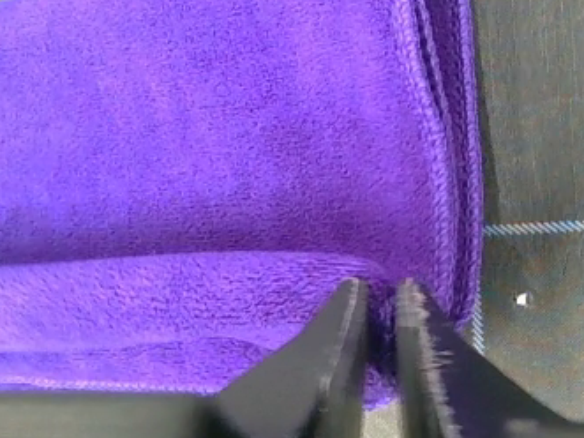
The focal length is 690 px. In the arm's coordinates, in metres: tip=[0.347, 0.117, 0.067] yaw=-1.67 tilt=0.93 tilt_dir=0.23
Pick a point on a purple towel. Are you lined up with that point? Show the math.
Purple towel: at (104, 177)
Spot straight below the gripper: (386, 301)
Gap right in the picture ~ -0.115 m
Gap up in the picture ~ 0.030 m
Picture right, in the arm's axes = (cos(yaw), sin(yaw)) = (cos(-1.67), sin(-1.67)) = (-0.099, -0.995)
Picture up, in the arm's axes = (-sin(yaw), cos(yaw)) = (0.995, -0.099)
Move = gap right * picture right + gap up * picture up = -0.115 * (-0.099, -0.995) + 0.030 * (0.995, -0.099) = (0.041, 0.111) m
Goal = tip + move = (0.347, 0.117) + (0.041, 0.111) = (0.388, 0.228) m
Length of the move = sqrt(0.041**2 + 0.111**2) = 0.118 m
Lined up (within 0.02 m)? 0.118 >= 0.02, so no
